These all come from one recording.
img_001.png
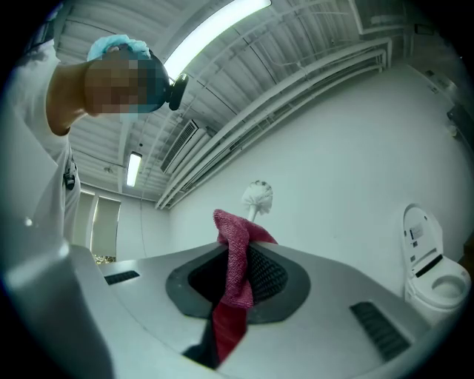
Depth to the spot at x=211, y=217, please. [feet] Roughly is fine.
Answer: 6 feet
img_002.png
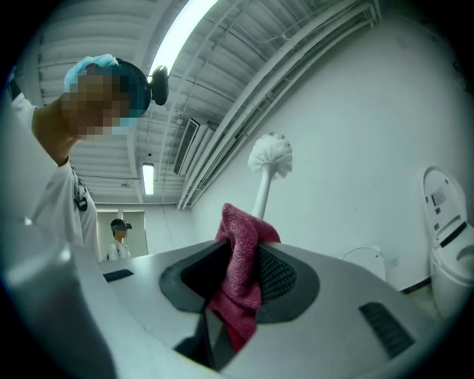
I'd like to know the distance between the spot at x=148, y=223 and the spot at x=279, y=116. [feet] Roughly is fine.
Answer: 13 feet
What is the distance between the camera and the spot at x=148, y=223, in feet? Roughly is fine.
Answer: 9 feet
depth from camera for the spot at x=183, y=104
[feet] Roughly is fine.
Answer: 4 feet
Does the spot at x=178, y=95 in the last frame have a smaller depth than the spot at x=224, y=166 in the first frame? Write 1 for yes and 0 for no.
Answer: 1
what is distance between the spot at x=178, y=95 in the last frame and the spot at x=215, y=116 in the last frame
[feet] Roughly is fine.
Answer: 2 feet
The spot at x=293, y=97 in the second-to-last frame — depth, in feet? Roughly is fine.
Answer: 4 feet
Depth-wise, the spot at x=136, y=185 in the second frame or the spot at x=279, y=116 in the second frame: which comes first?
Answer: the spot at x=279, y=116 in the second frame
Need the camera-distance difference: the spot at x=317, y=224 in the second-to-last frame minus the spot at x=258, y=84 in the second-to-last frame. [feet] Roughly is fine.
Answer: -1 foot
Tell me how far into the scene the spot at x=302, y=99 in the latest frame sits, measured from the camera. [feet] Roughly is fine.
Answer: 4 feet
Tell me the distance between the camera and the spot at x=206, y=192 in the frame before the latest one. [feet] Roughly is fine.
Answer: 7 feet
